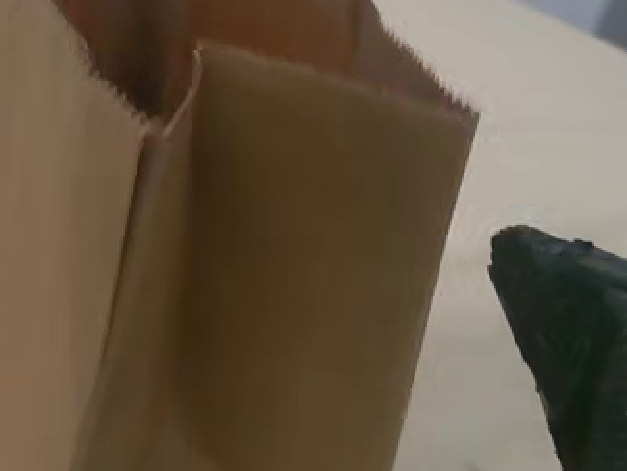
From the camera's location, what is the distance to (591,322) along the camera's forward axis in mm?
83

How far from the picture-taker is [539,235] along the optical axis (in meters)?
0.10

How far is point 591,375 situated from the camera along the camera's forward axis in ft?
0.28

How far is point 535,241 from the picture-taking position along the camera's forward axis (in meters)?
0.10
